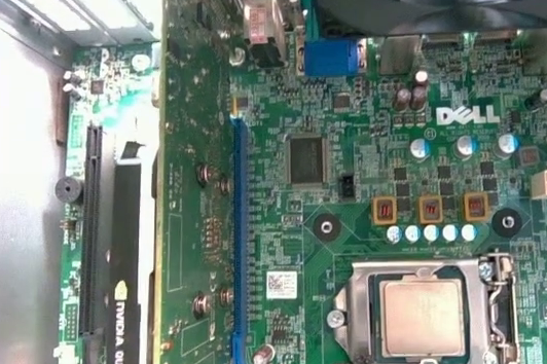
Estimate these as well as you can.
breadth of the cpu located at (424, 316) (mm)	32
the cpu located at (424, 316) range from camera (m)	0.161
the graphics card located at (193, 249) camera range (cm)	12.3
